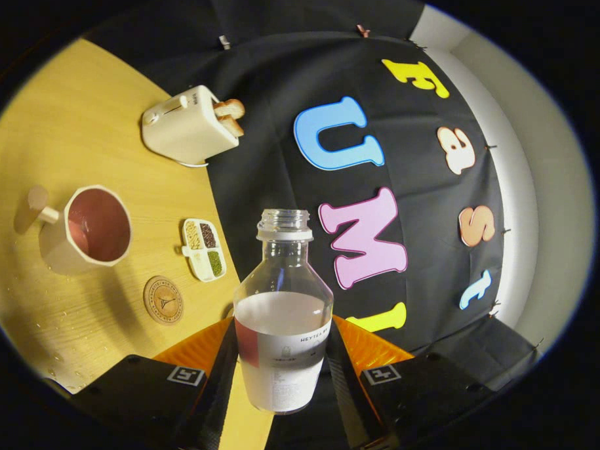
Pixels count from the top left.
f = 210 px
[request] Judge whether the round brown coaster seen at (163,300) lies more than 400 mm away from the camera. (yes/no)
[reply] no
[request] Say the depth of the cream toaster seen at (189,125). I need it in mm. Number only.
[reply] 314
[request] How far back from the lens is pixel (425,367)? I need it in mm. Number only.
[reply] 60
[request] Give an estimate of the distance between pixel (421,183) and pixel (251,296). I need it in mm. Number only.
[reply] 817
